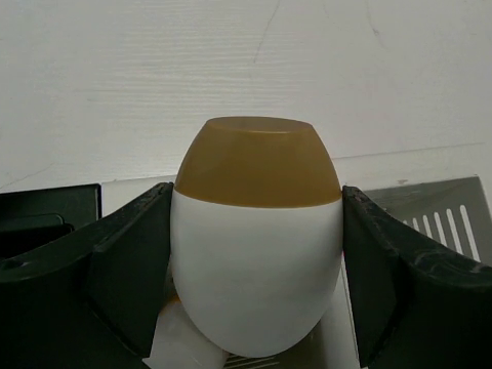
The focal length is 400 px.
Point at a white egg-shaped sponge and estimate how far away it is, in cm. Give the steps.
Position in the image: (257, 248)
Edge pixels: (170, 237), (341, 237)
Apparent size = 341 - 170 = 171 px
Physical size ≈ 5.6 cm
Distance = focal length * physical size / apparent size = 400 * 5.6 / 171 = 13.1 cm
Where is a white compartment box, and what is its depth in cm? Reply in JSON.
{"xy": [449, 212], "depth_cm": 22.1}
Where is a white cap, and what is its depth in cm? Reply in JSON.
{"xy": [182, 359], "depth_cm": 13.7}
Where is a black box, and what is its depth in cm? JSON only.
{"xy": [13, 219], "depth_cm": 15.7}
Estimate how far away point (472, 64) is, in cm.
38.0
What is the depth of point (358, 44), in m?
0.364
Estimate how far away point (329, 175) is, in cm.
13.5
